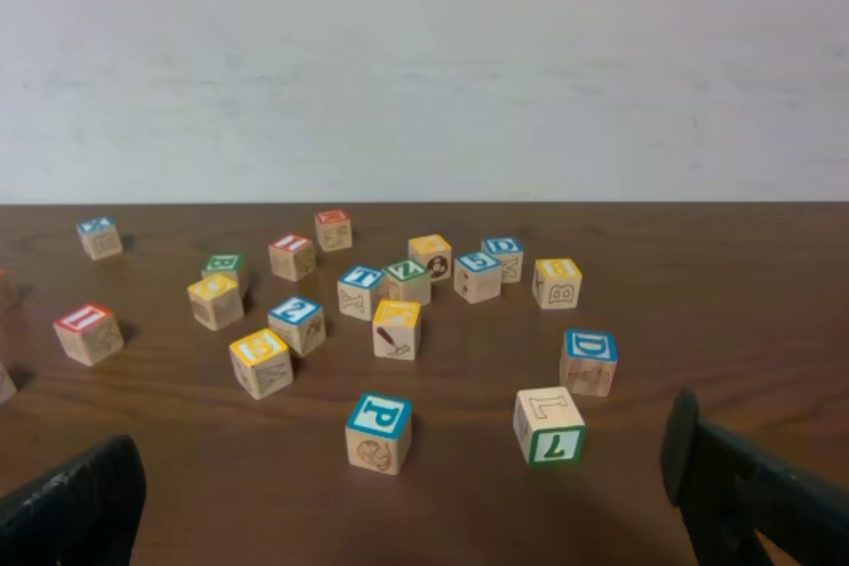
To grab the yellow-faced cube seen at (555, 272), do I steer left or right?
right
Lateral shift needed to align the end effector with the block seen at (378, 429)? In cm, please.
left: 1.1
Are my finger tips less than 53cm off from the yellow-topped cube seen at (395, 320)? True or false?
True.
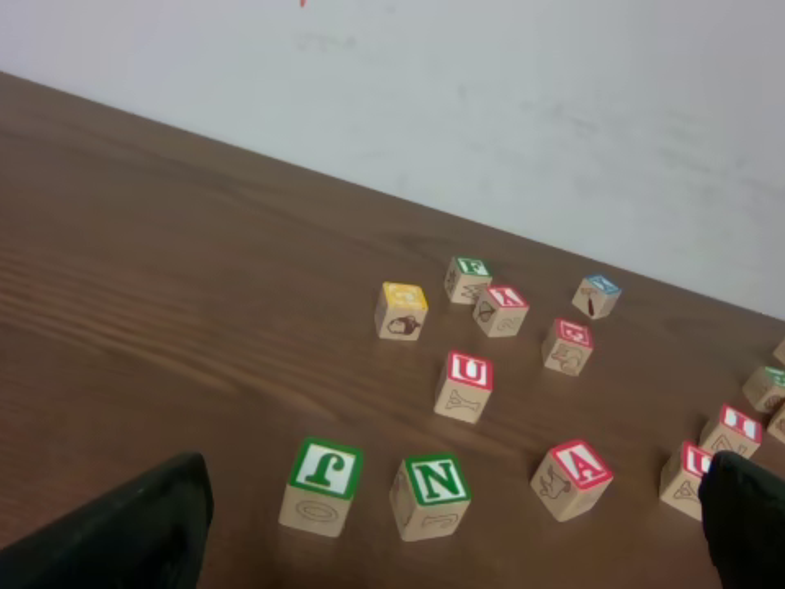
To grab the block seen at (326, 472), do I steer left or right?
left
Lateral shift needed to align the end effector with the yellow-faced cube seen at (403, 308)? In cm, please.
left: 3.4
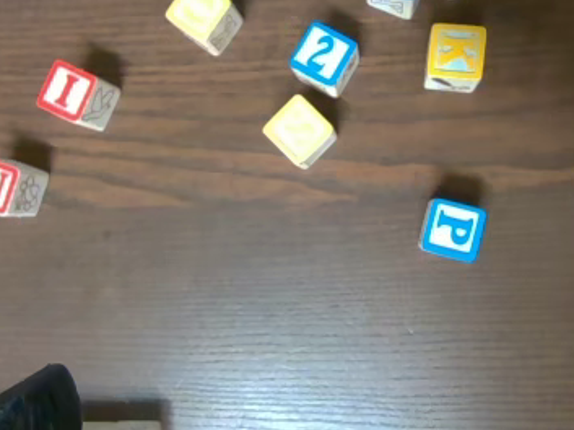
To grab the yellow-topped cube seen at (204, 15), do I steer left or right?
left
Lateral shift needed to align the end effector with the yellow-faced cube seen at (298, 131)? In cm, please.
left: 2.0
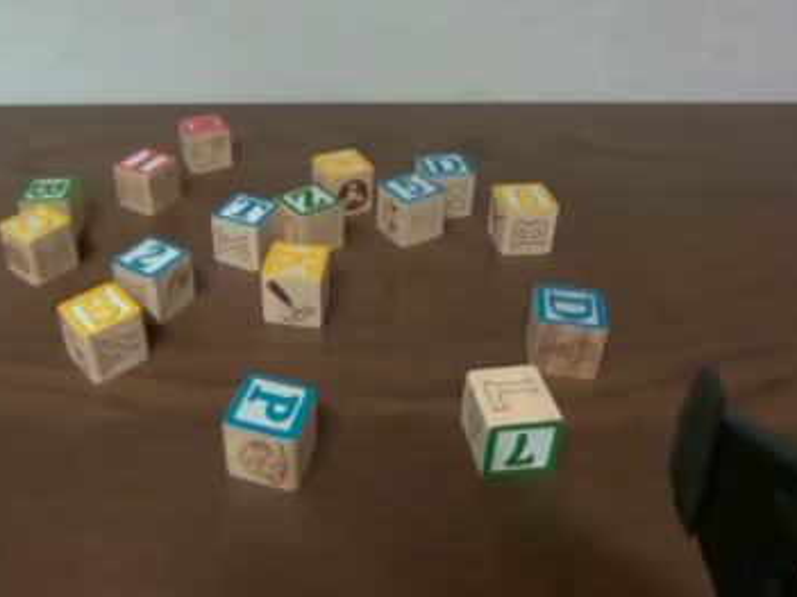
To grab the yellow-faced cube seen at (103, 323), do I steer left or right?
left
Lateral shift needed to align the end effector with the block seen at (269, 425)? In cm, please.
left: 1.1
